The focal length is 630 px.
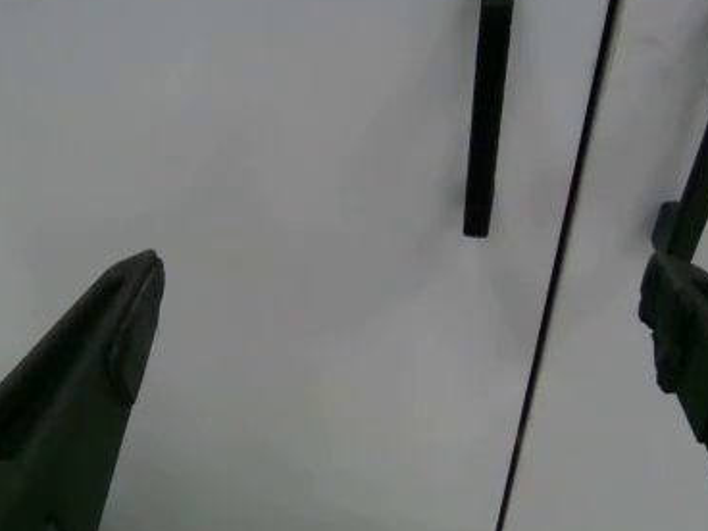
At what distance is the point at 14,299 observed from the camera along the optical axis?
0.40 metres

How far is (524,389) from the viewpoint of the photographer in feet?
1.14

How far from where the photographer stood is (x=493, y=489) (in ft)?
1.34

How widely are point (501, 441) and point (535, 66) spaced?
0.23m

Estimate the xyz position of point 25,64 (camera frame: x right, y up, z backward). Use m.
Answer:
(-0.151, 0.093, -0.292)

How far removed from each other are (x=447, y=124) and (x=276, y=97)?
0.07 m

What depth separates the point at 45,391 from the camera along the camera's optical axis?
87 millimetres

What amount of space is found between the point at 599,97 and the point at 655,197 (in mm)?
51

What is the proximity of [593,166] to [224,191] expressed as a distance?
17.2 cm

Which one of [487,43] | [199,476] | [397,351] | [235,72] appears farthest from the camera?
[199,476]

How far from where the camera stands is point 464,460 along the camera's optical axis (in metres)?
0.40

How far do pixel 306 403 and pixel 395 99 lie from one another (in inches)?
8.45

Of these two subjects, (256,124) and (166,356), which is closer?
(256,124)

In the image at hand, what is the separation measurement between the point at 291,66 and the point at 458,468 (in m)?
0.28

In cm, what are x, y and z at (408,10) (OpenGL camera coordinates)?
(2.1, 9.7, -24.1)

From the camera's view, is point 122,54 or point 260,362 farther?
point 260,362

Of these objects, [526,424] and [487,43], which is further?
[526,424]

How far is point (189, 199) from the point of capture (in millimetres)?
321

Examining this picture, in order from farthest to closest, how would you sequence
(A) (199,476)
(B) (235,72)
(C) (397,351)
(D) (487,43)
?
(A) (199,476) > (C) (397,351) > (B) (235,72) > (D) (487,43)

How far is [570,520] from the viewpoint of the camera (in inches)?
15.80

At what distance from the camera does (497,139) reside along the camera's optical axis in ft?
0.81

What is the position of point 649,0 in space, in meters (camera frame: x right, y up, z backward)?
(0.102, 0.092, -0.217)

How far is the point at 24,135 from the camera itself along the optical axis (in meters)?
0.32
